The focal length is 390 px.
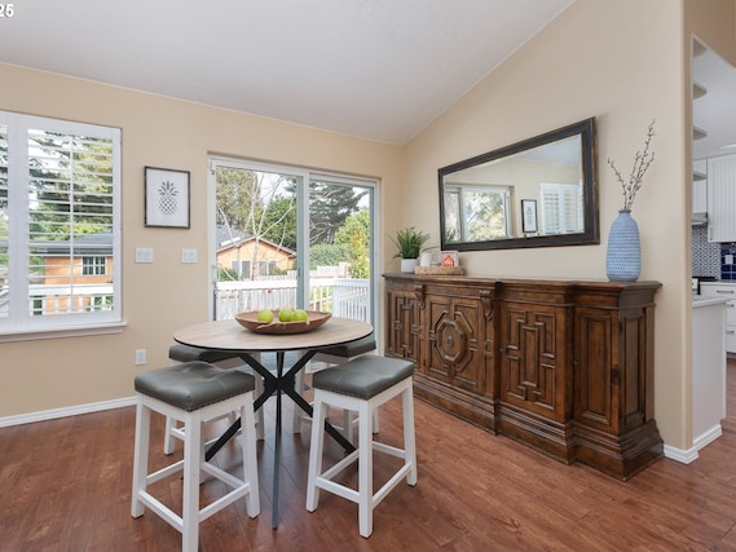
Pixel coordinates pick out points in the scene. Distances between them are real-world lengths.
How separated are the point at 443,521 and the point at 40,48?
3629 millimetres

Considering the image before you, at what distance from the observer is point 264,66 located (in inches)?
115

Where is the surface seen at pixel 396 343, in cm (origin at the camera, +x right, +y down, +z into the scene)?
(27, 64, 372)

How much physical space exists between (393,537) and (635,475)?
1.39m

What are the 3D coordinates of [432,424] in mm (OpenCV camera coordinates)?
(456, 1046, 2744)

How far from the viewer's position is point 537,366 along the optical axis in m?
2.40

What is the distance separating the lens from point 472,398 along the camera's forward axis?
276cm

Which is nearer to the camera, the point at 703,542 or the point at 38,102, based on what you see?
the point at 703,542

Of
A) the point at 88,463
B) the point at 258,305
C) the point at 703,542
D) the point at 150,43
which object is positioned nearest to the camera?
the point at 703,542

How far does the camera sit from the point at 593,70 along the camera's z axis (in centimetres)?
254

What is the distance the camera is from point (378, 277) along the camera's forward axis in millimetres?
4277

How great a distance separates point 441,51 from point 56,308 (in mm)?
3412

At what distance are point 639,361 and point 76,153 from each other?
397cm

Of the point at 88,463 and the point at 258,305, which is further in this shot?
the point at 258,305

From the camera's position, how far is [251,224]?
3.60 m

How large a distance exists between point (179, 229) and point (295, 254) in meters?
1.05

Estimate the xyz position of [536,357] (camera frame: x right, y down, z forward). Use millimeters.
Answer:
(1039, 503, 2405)

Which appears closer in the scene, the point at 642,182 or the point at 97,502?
the point at 97,502

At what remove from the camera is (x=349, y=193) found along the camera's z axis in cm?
416

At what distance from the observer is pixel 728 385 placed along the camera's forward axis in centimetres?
350

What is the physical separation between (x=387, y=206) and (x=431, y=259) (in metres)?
0.85

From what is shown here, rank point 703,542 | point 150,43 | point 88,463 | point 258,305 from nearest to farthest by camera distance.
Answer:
point 703,542, point 88,463, point 150,43, point 258,305

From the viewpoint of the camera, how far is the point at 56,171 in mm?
2793
